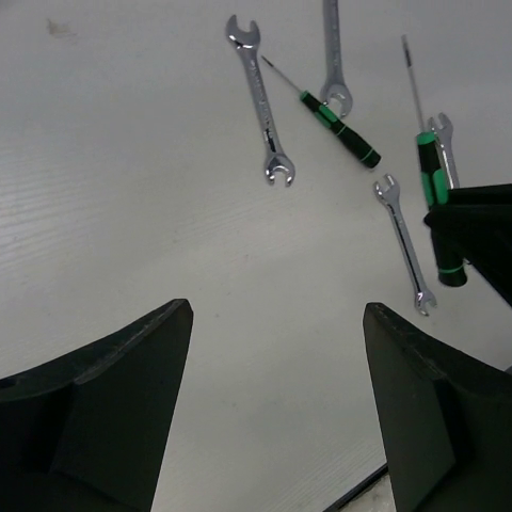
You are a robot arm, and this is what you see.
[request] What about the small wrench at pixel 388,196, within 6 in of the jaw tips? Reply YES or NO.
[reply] NO
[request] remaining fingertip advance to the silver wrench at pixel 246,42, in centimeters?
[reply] 30.4 cm
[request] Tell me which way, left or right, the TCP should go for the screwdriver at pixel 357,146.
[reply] right
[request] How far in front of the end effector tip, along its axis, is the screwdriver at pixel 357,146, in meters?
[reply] 0.257 m
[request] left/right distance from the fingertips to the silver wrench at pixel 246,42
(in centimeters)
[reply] left by 3.8 cm
